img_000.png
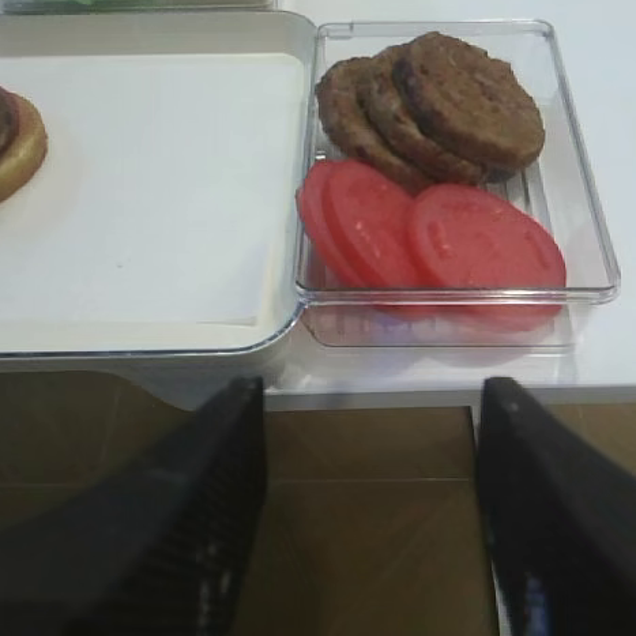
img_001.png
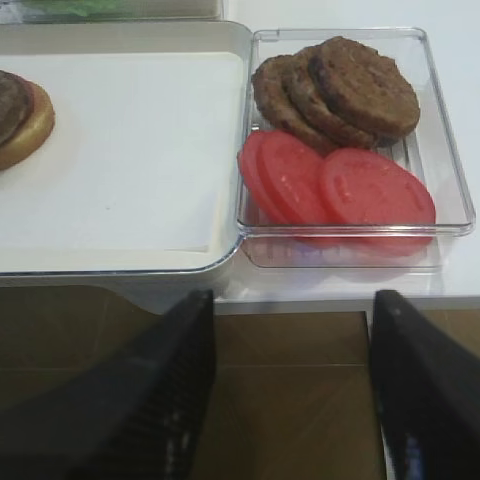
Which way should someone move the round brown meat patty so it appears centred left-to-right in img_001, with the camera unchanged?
left

